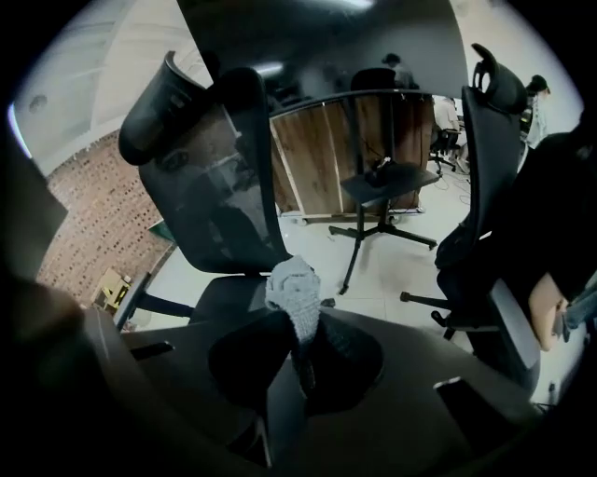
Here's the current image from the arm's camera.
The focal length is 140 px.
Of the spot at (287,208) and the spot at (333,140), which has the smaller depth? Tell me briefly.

The spot at (333,140), by the look of it.

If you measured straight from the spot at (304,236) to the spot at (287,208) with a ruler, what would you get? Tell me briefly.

Looks like 12.3 inches.

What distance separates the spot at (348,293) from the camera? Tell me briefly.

33.4 inches or so.

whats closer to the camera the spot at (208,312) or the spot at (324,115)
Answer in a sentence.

The spot at (208,312) is closest.

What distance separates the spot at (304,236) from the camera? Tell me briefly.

About 52.3 inches.

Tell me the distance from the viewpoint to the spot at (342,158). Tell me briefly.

About 32.3 inches.

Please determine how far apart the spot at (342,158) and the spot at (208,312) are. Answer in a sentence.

They're about 42.6 inches apart.

